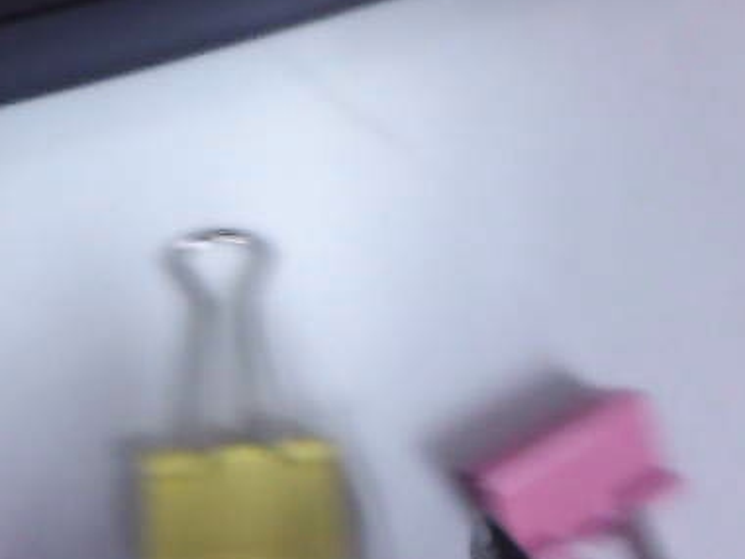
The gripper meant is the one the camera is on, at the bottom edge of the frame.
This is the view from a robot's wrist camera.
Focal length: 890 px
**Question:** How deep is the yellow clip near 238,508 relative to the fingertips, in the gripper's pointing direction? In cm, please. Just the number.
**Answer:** 1.7

